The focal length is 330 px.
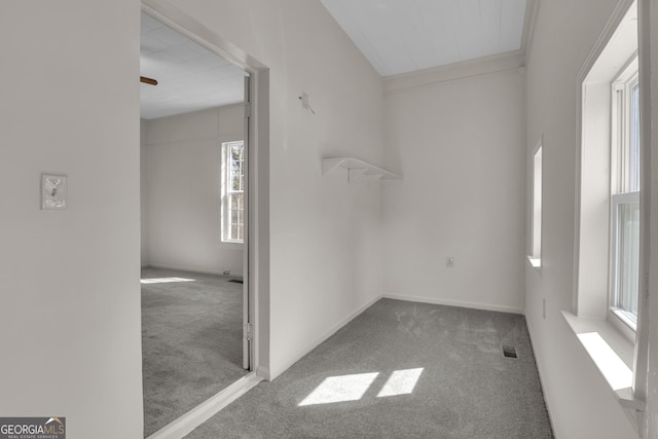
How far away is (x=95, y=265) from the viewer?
129 centimetres

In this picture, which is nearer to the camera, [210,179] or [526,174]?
[526,174]

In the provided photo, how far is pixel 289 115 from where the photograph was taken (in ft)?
8.24

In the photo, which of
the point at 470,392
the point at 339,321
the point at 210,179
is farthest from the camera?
the point at 210,179

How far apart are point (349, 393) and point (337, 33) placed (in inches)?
124

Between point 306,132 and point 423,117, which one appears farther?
point 423,117

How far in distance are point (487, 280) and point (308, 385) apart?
8.97ft

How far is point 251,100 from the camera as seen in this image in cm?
234

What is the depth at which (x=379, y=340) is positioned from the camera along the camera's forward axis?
3.04 m

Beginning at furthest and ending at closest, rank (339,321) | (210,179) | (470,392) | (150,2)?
(210,179), (339,321), (470,392), (150,2)

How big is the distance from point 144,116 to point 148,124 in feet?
0.99

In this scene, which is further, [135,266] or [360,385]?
[360,385]

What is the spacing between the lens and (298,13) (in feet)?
8.59

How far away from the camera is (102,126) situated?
131cm

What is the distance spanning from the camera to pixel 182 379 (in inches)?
90.0

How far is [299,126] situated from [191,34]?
1.01m

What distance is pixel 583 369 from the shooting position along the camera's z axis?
4.01ft

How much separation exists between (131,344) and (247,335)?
1.04 metres

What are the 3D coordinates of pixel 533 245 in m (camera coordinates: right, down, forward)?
(1.89, 0.24, 3.08)

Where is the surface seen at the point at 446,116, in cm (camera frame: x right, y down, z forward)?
(148, -129, 418)

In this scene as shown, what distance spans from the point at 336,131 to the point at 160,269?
4942 mm

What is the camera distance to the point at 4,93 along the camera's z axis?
1047mm

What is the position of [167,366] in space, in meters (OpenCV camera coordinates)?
(-1.21, 1.10, 2.48)
